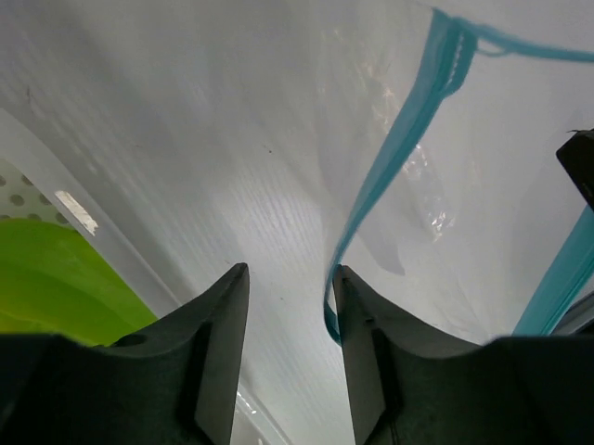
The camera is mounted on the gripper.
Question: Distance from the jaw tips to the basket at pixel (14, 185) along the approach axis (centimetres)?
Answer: 4.5 cm

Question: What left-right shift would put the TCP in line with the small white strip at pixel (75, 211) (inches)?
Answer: 4.5 in to the left

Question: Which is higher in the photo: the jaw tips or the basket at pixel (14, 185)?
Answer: The basket at pixel (14, 185)

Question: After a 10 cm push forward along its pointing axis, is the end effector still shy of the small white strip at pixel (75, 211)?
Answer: No

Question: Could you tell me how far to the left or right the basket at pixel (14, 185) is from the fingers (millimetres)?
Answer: 137 mm to the left

